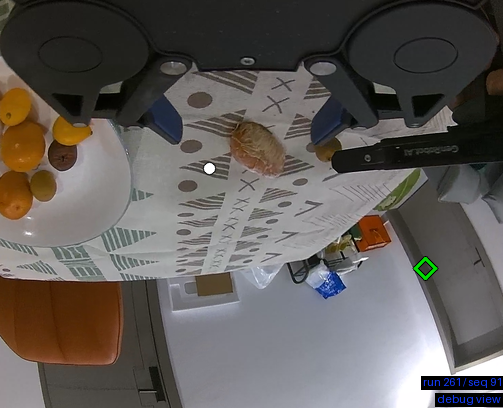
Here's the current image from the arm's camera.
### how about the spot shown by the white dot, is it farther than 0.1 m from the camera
yes

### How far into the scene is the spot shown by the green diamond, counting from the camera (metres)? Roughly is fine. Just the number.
2.17

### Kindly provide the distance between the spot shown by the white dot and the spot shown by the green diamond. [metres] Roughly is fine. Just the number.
2.79

